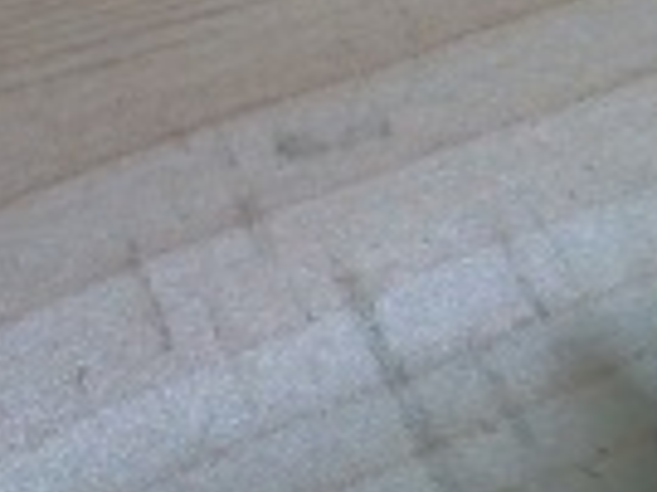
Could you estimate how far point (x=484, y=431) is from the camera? 105mm.
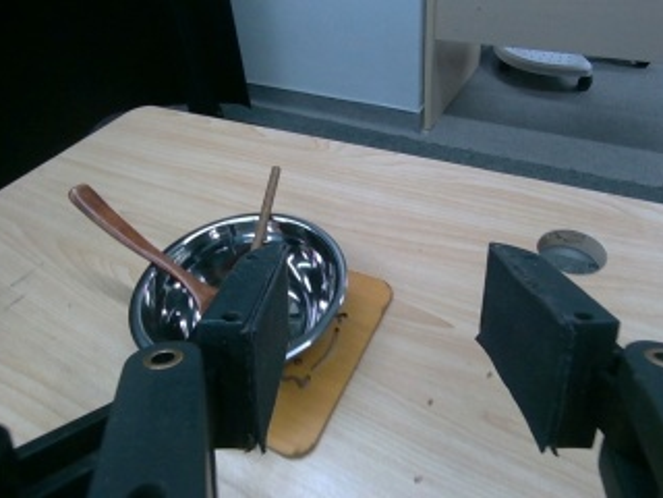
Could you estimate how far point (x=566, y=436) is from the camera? 74mm.
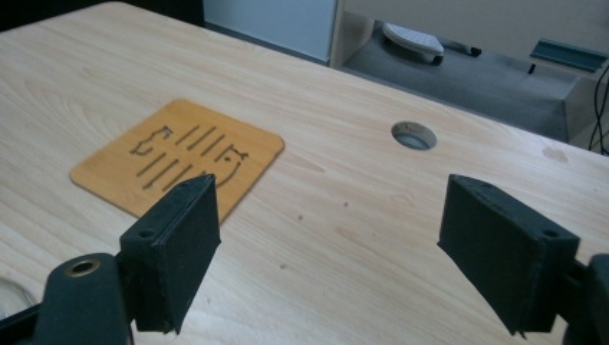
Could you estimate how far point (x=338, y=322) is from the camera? 196mm.
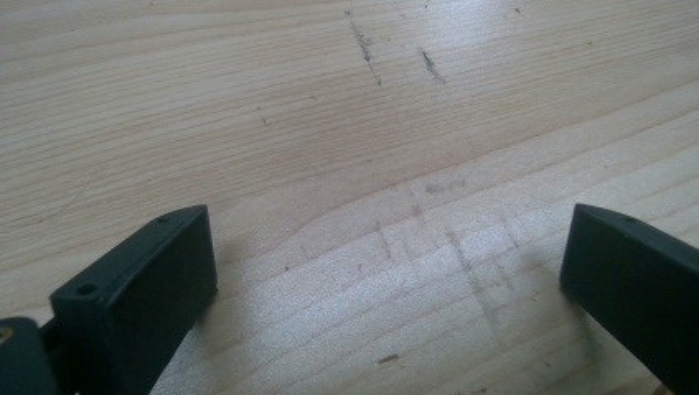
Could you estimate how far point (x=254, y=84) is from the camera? 128mm.
